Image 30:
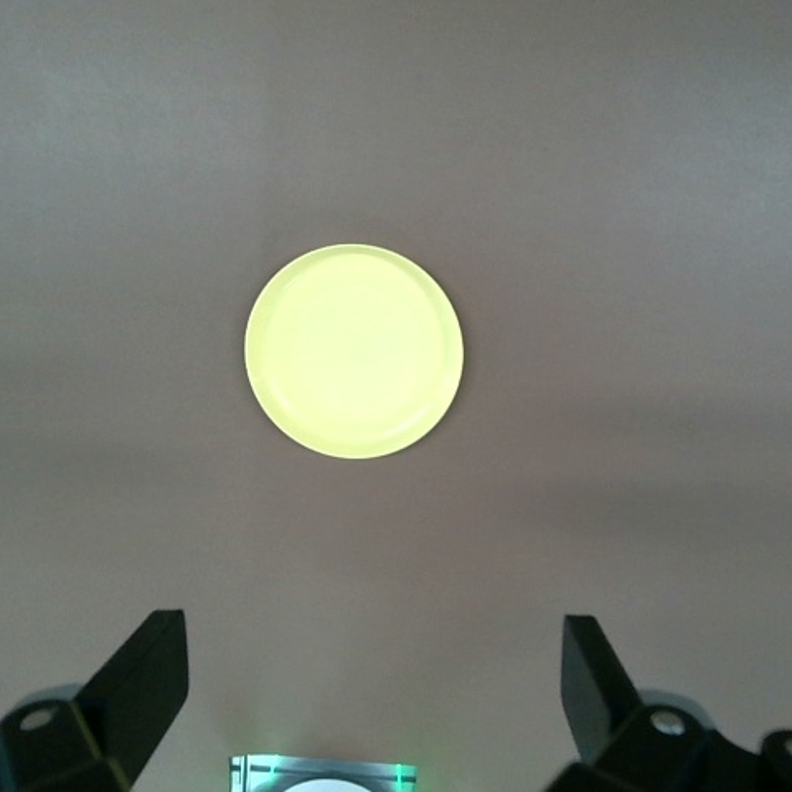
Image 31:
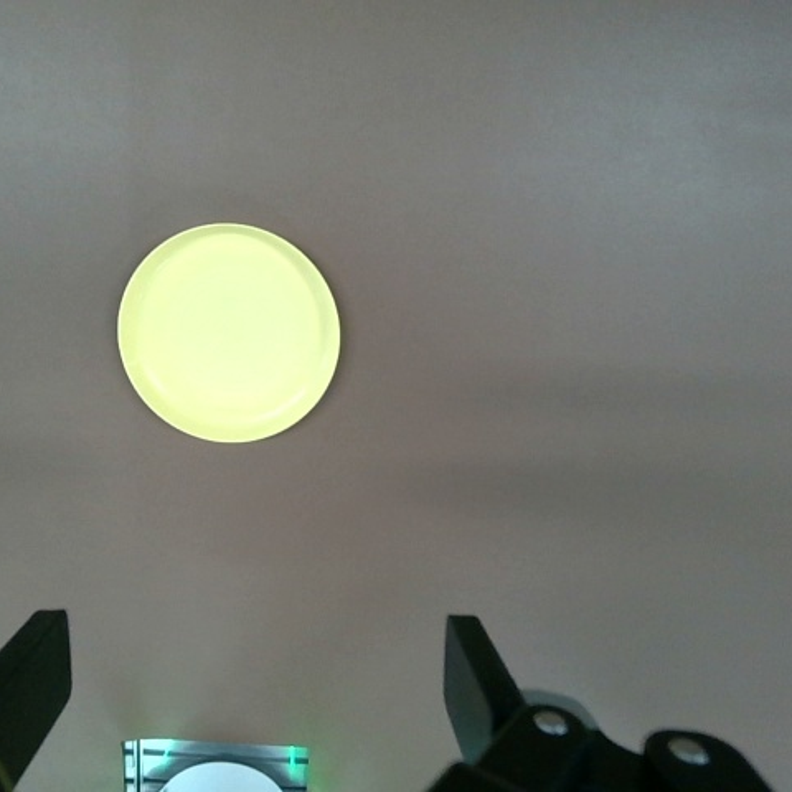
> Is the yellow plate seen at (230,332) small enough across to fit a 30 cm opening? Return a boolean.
True
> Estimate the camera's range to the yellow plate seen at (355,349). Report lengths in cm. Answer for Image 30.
55.4 cm
